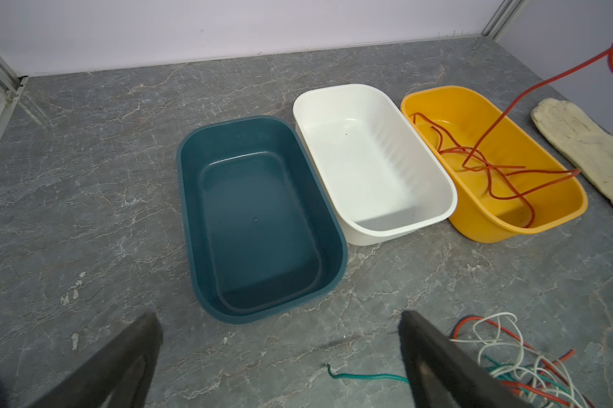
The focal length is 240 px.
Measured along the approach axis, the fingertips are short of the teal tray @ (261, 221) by 9 in.
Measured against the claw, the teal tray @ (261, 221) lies left.
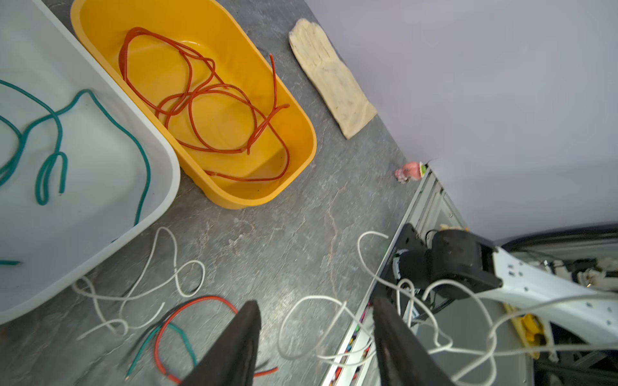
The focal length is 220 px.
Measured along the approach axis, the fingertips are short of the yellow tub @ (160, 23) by 10 in.
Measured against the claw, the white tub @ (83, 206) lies left.
